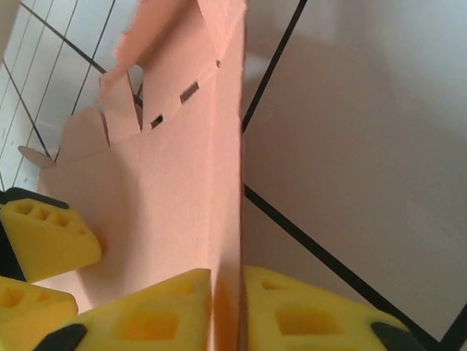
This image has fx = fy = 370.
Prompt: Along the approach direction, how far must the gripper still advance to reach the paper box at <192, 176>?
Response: Approximately 8.1 centimeters.

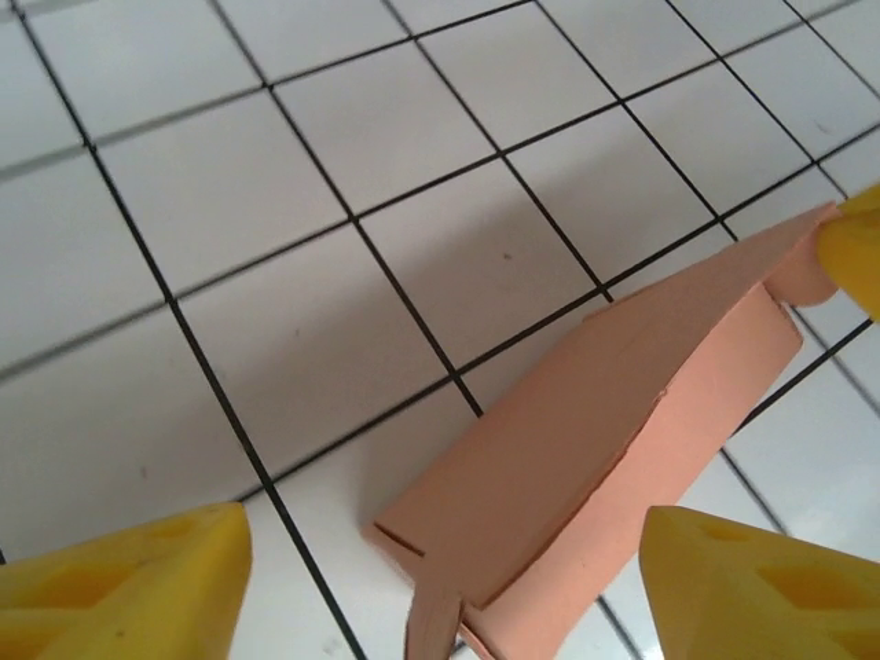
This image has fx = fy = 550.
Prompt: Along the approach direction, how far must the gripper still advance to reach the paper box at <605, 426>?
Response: Approximately 4.7 centimeters.

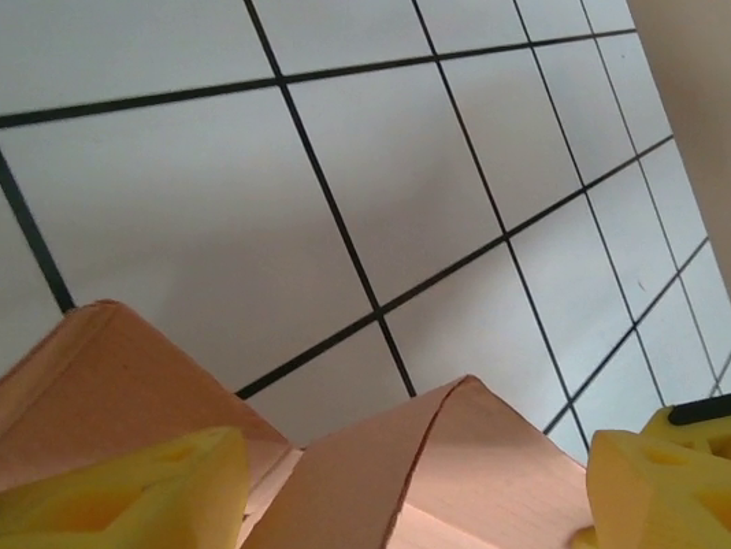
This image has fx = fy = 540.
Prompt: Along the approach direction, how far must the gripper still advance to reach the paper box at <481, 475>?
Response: Approximately 1.5 centimeters.

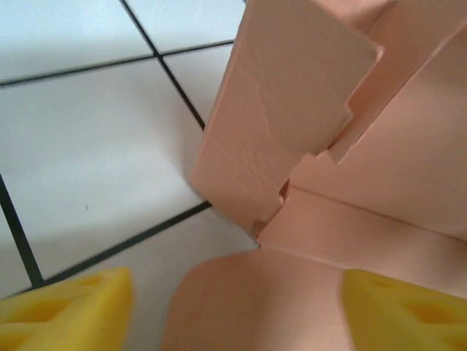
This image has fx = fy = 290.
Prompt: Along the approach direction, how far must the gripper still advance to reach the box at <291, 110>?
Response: Approximately 1.9 centimeters.

